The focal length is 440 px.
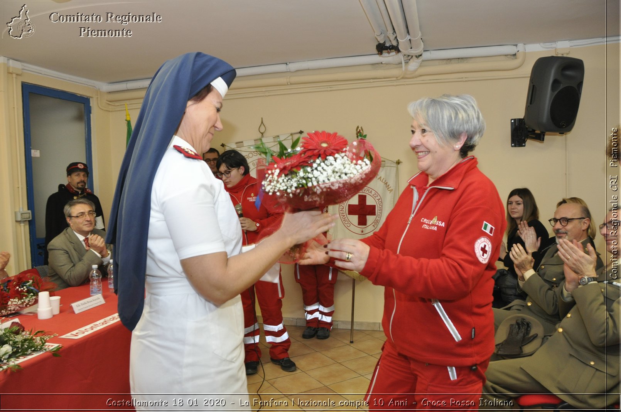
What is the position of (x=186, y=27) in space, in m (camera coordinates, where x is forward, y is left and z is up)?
(3.77, 1.06, 1.53)

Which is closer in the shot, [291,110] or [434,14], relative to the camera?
[434,14]

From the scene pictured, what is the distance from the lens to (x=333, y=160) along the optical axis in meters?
1.44

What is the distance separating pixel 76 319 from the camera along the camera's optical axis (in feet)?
7.84

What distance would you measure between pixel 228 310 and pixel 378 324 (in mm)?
3818

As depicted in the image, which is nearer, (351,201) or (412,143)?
(412,143)

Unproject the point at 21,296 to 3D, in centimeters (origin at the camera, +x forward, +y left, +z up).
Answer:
(246, 163, -51)

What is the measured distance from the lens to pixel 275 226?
173 cm

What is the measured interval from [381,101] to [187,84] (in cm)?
387

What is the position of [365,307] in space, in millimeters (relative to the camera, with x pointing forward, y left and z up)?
(4977, -624, -1152)

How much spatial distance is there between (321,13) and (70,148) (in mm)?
3879

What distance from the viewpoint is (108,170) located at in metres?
5.90

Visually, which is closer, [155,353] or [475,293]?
[155,353]

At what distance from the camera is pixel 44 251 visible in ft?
16.4

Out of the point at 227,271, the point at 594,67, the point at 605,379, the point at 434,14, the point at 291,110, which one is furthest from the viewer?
the point at 291,110

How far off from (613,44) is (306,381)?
4.08 meters

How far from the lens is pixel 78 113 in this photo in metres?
5.62

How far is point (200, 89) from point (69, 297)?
219 centimetres

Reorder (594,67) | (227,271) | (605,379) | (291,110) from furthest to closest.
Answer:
(291,110) → (594,67) → (605,379) → (227,271)

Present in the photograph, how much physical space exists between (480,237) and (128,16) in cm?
332

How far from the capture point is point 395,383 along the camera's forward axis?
1.81 metres

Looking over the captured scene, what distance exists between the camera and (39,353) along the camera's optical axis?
73.7 inches

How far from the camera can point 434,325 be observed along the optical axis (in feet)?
5.48
